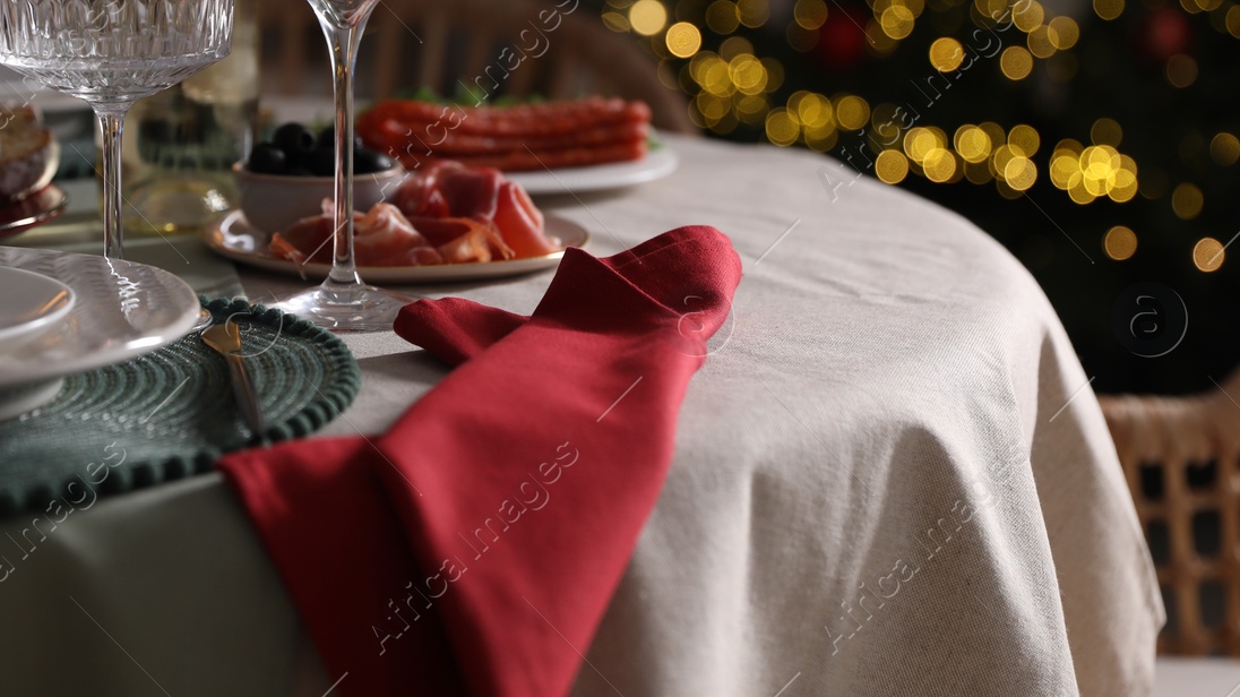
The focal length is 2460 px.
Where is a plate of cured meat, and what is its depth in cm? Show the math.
Pixel: (415, 231)
Endpoints: (208, 244), (582, 226)
Size in the image = sqrt((582 - 208)^2 + (244 - 226)^2) = 374 px
Real size ≈ 15.0 cm
Depth = focal length * real size / size in the image = 2460 * 15.0 / 374 = 98.7 cm
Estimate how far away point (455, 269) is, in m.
0.957
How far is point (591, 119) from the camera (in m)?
1.144
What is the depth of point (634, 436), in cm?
78.3
